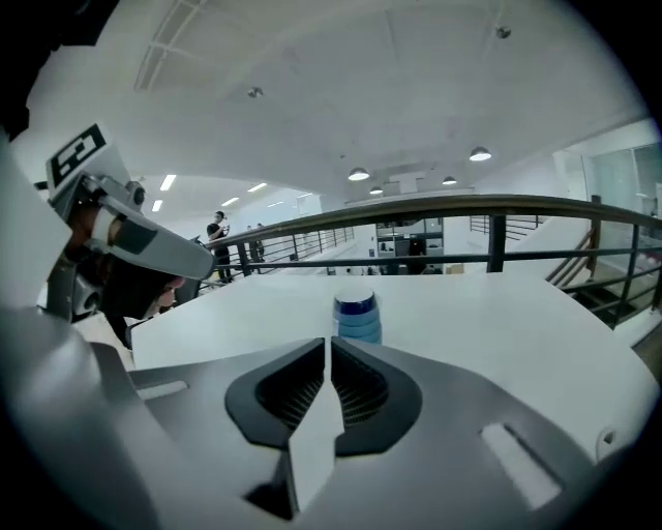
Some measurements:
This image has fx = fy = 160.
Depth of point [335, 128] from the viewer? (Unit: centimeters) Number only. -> 284.1
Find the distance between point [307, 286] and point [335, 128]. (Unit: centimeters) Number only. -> 379.3
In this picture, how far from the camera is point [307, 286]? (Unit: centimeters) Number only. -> 58.0
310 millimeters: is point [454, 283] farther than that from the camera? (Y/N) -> Y
